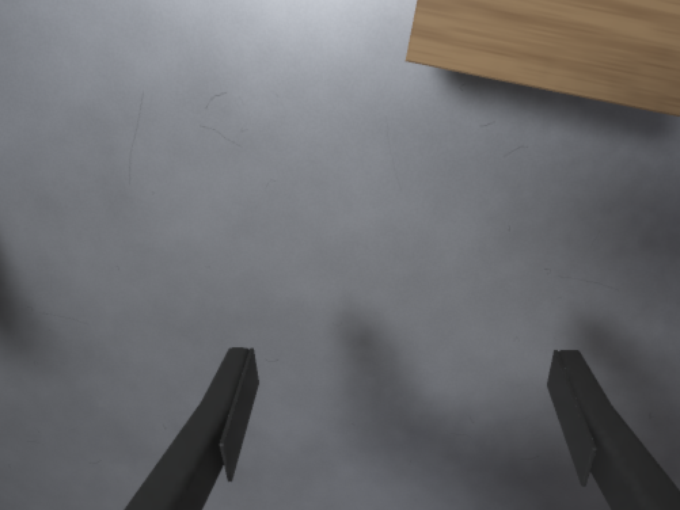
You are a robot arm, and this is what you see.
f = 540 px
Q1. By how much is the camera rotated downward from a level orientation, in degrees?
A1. About 58 deg.

